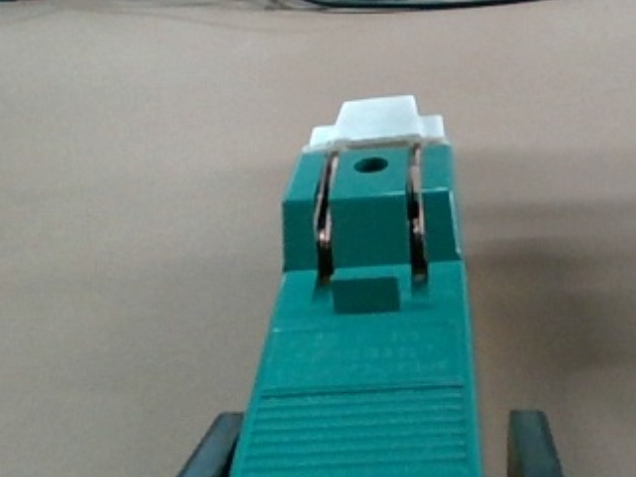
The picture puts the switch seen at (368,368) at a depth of 15.2 centimetres.
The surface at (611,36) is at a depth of 41.1 centimetres.
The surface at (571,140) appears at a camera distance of 30.1 centimetres.
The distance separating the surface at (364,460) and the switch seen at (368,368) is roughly 2.3 centimetres.
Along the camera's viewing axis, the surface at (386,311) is 16.7 centimetres out.
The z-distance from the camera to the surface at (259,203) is 29.0 centimetres.
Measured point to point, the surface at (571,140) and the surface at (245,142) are 13.9 centimetres apart.
